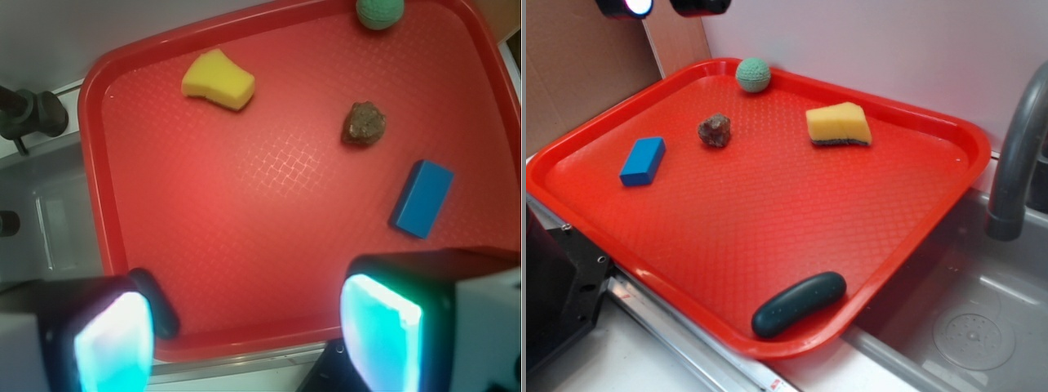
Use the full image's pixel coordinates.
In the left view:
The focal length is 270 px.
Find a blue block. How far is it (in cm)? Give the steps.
Location: (423, 198)
Edge pixels: (406, 233), (437, 164)
Size in pixels = √((437 − 406)² + (233 − 164)²) = 76 px
Real size ≈ 6.3 cm
Depth = focal length × real size ÷ size in pixels = 270 × 6.3 ÷ 76 = 22.4 cm
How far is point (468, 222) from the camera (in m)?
0.228
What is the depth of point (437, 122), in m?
0.233
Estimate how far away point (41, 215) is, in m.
0.268
